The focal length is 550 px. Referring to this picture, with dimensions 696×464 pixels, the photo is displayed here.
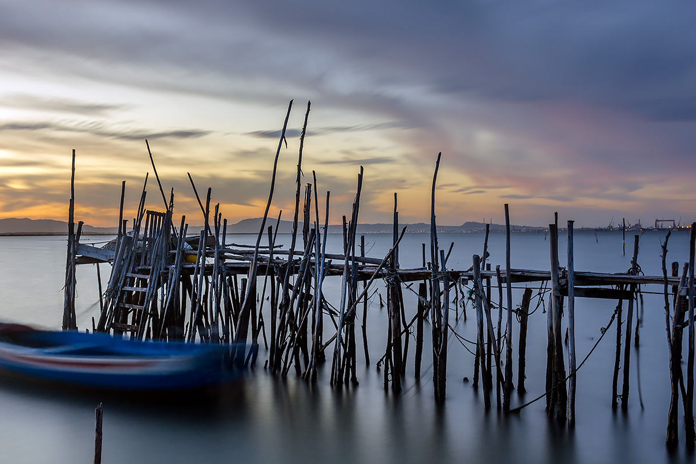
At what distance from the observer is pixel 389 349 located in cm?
1013

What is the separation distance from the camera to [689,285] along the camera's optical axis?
7290 millimetres

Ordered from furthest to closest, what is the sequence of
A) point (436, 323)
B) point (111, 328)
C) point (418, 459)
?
point (111, 328)
point (436, 323)
point (418, 459)

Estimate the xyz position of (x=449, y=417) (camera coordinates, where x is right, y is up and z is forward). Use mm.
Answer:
(1625, -2992, 8931)

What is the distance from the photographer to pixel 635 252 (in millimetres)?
10988

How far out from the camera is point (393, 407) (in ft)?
30.6

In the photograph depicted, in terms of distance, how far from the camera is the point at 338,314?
10224 millimetres

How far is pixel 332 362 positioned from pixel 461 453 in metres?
4.19

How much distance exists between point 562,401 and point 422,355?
5491 millimetres

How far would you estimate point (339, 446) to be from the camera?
7930mm

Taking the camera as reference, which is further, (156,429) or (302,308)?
(302,308)

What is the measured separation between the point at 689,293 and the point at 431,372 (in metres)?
5.54

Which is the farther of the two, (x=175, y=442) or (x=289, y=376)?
(x=289, y=376)

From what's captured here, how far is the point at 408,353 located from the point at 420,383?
3.06 m

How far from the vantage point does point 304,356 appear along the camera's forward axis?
11.2 meters

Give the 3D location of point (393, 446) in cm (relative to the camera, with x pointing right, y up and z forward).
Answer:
(64, -310, 791)

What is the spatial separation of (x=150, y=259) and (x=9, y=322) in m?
3.09

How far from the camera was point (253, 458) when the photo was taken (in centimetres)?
747

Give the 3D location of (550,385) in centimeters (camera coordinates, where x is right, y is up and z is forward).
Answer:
(320, -246, 894)

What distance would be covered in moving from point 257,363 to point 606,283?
6.88 meters

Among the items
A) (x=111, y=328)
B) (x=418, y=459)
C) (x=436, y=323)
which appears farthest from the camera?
(x=111, y=328)

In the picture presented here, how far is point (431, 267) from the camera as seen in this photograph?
918 cm

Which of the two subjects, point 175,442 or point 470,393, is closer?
point 175,442
